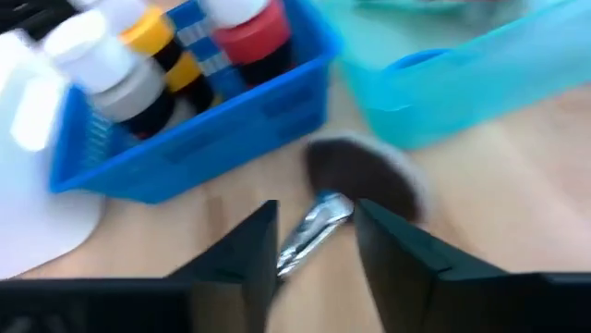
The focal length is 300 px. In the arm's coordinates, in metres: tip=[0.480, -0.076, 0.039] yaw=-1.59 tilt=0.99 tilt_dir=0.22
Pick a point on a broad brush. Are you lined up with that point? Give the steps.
Broad brush: pixel (325, 219)
Spot straight below the gripper: (346, 252)
Gap right in the image ≈ -0.009 m
Gap up in the image ≈ 0.017 m
Image right, in the arm's axes = (cos(yaw), sin(yaw)) = (cos(-1.59), sin(-1.59)) = (-0.019, -1.000)
Image up, in the arm's axes = (-sin(yaw), cos(yaw)) = (1.000, -0.019)
Move = gap right · image right + gap up · image up = -0.009 · (-0.019, -1.000) + 0.017 · (1.000, -0.019) = (0.017, 0.009) m
New position = tip + move = (0.480, -0.076) + (0.017, 0.009) = (0.497, -0.067) m
Length of the move = √(0.017² + 0.009²) = 0.019 m
Lined up (within 0.02 m)? 0.019 < 0.02, so yes
